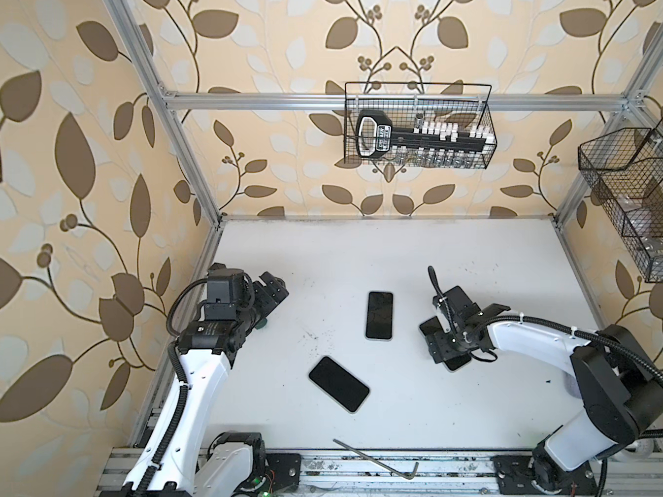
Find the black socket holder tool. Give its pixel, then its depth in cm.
(431, 144), 84.6 cm
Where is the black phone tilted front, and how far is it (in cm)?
(342, 385), 86.9 cm
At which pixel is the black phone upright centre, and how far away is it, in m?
(379, 314), 0.987 m
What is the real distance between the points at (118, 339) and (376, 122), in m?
0.747
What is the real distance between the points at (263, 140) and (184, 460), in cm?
84.5
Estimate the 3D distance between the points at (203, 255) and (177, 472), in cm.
88.9
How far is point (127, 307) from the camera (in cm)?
83.0
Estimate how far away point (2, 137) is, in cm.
54.6
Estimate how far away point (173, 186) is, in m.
1.034
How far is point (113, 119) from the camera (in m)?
0.787
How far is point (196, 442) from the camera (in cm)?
45.1
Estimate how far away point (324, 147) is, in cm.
103.1
